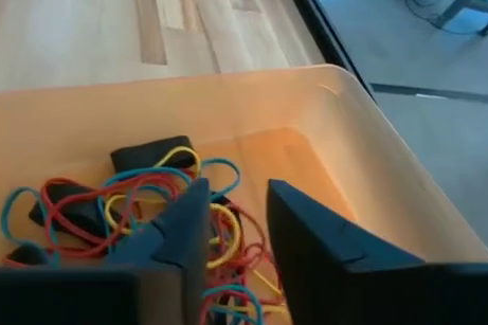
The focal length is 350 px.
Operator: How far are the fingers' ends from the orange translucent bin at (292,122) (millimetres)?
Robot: 199 millimetres
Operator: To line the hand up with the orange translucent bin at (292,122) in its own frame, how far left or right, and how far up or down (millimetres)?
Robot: right by 58 millimetres, down by 36 millimetres
